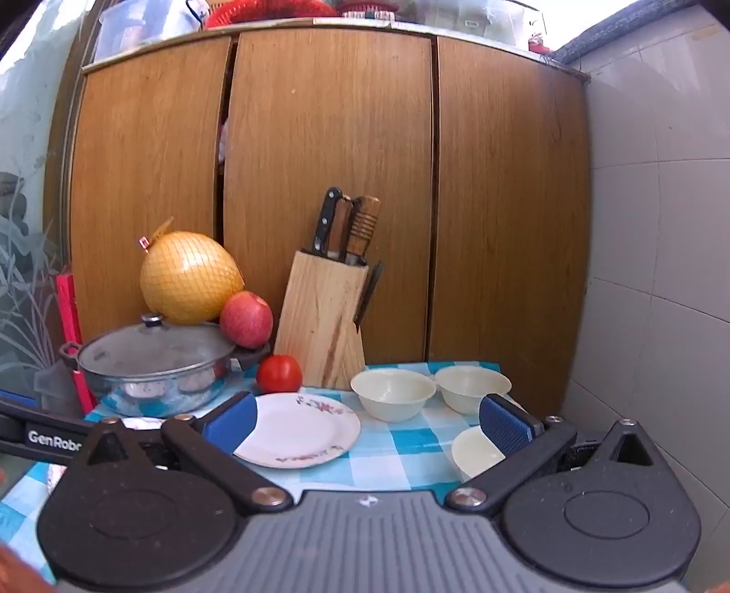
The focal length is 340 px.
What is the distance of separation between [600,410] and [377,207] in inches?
24.44

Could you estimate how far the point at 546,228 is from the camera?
0.608m

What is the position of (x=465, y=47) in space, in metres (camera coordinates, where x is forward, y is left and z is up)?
(0.492, -0.191, 0.532)

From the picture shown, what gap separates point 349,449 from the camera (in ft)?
1.247

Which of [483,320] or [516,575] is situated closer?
[516,575]

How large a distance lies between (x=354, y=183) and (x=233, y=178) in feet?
0.694

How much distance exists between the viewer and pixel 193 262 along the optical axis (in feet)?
1.436

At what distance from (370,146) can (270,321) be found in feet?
1.118

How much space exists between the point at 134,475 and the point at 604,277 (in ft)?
2.569

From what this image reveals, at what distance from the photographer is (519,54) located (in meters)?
0.503

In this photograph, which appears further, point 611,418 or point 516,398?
point 516,398

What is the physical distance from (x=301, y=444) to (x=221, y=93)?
60.4 centimetres

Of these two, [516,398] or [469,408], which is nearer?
[469,408]

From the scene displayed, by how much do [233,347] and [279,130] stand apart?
1.217 feet

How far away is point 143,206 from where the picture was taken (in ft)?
1.711

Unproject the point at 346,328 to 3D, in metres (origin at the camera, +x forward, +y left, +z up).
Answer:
(0.518, 0.034, -0.016)

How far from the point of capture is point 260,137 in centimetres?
50.8

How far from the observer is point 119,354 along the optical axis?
1.200 feet

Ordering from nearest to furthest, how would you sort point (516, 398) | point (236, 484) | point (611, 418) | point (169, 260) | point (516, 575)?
point (516, 575) → point (236, 484) → point (169, 260) → point (611, 418) → point (516, 398)

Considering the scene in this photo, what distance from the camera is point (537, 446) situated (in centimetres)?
7.3

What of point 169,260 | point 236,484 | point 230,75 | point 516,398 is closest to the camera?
point 236,484

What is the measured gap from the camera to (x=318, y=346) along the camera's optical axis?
528 mm

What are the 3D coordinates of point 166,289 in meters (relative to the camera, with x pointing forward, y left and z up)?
(0.422, 0.286, 0.040)
